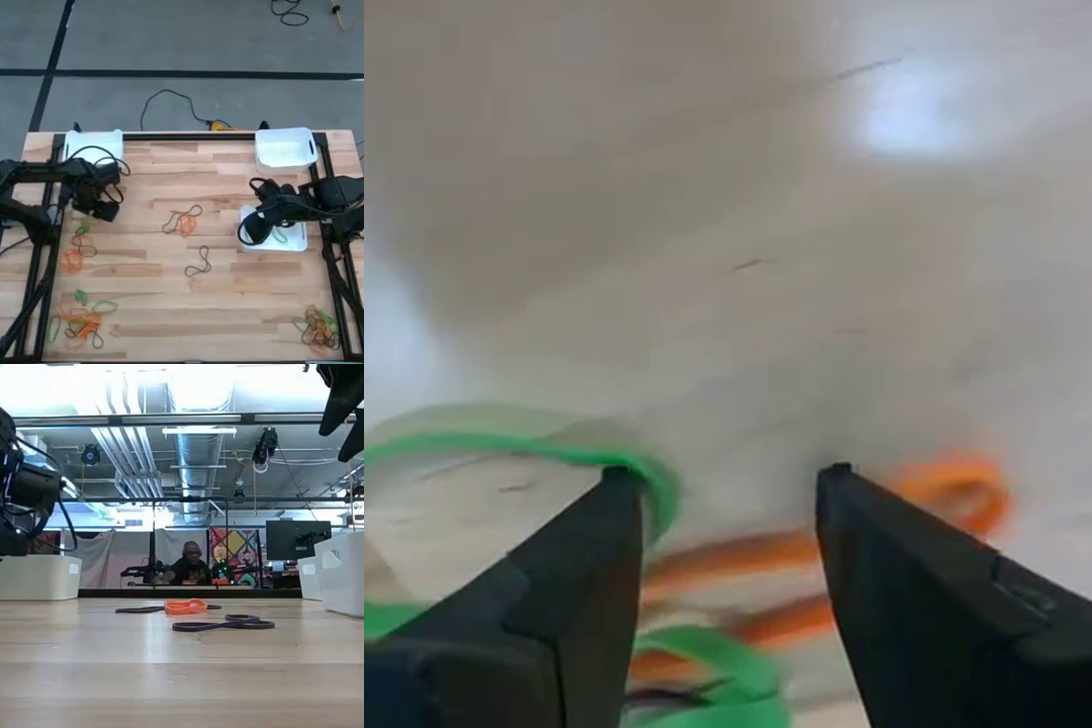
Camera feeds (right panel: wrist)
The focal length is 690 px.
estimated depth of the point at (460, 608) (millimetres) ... 61
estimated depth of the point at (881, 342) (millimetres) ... 102
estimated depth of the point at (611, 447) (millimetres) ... 110
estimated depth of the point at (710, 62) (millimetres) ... 84
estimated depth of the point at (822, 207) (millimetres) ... 93
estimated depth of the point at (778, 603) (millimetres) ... 126
